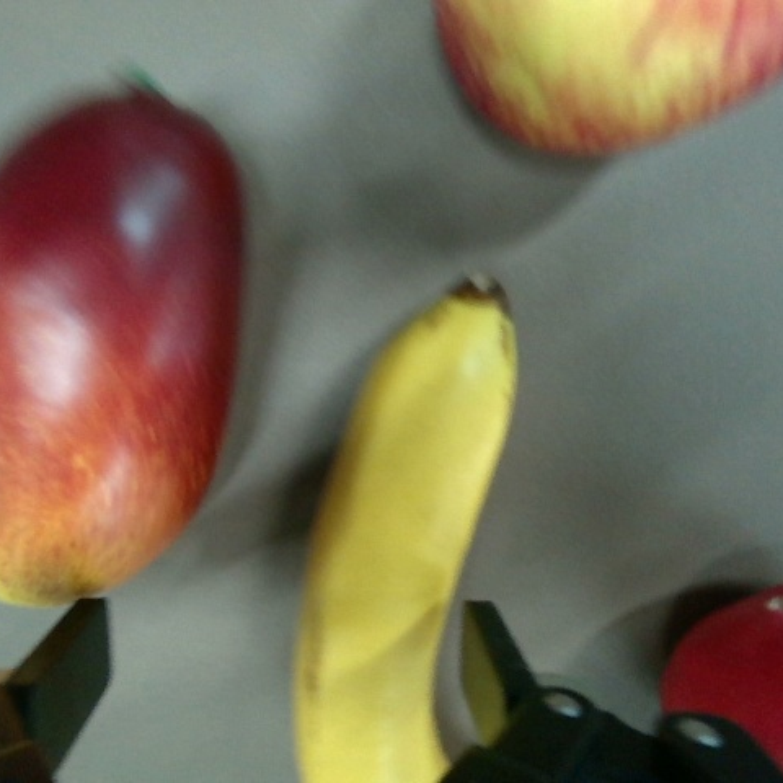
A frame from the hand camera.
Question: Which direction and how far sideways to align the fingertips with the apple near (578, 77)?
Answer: About 5.7 centimeters to the right, I think.

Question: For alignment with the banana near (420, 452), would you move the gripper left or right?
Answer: Should be right.

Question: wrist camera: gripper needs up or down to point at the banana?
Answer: Head up to aim at the banana.

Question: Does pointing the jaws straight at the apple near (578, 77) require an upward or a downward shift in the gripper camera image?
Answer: Up.

